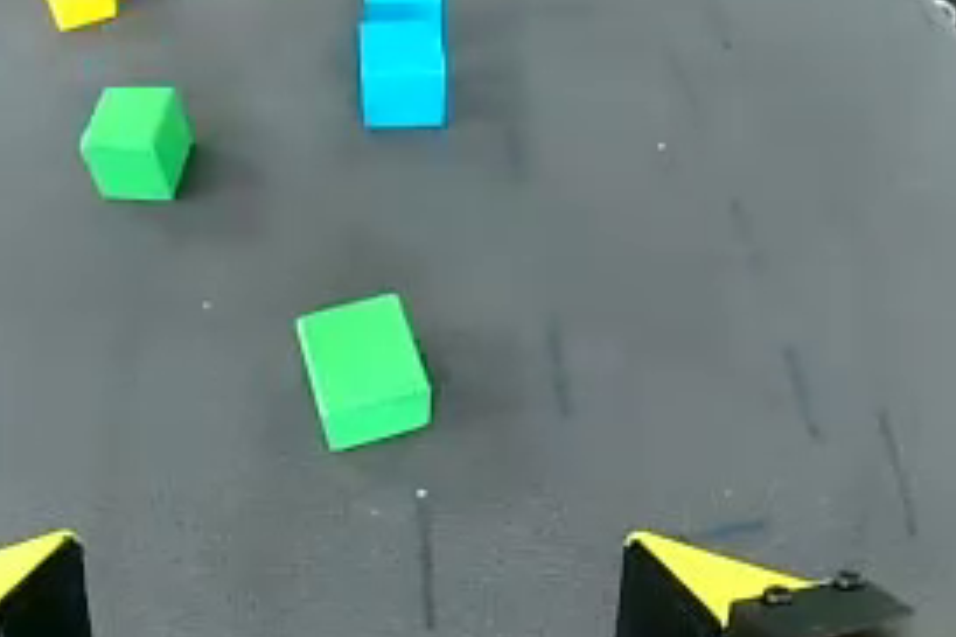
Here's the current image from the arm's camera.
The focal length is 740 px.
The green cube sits 19 cm from the camera.
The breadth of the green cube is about 3 cm.
